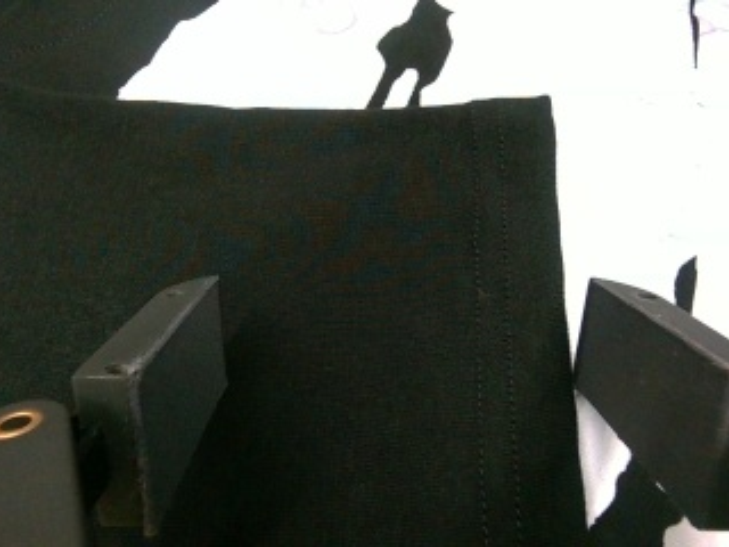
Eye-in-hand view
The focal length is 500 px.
the point at (727, 507)/the point at (89, 83) farther from lens ... the point at (89, 83)
dist the point at (26, 39) to the point at (554, 279) ... 16.7 cm
3D distance between the point at (279, 208) and the point at (397, 338) ... 4.3 cm
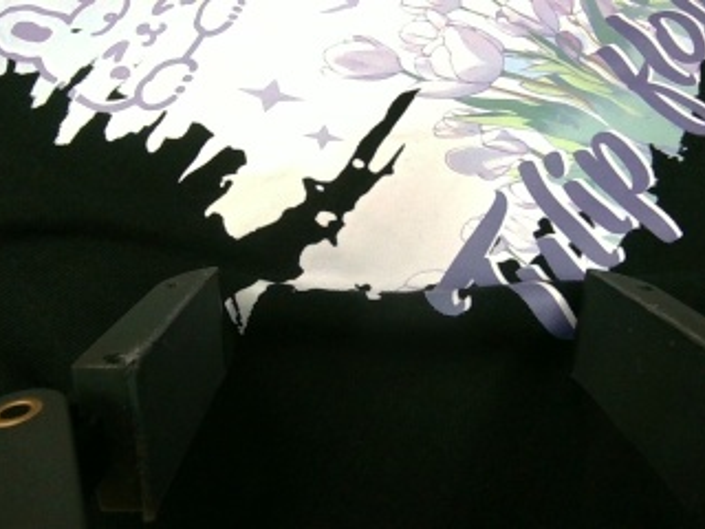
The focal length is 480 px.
the point at (443, 320)/the point at (512, 175) farther from lens ... the point at (512, 175)
dist the point at (512, 175) to the point at (417, 93) ... 3.7 cm
3D distance between the point at (463, 320) and the point at (404, 58) ... 9.0 cm
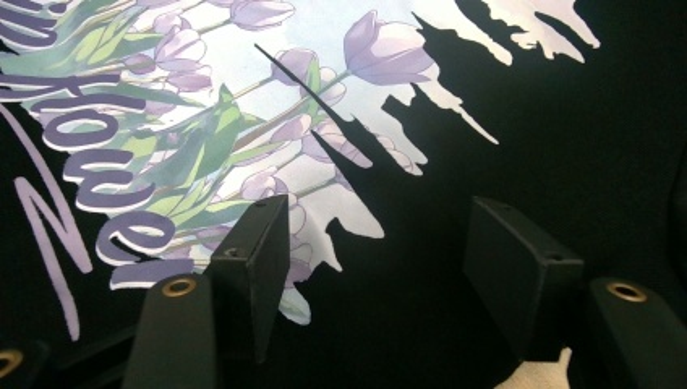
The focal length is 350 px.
the point at (109, 55)/the point at (402, 324) farther from lens ... the point at (109, 55)
dist the point at (663, 52) to the point at (109, 55) ... 21.0 cm
3D distance between the point at (491, 127) and the point at (143, 232) ... 12.0 cm
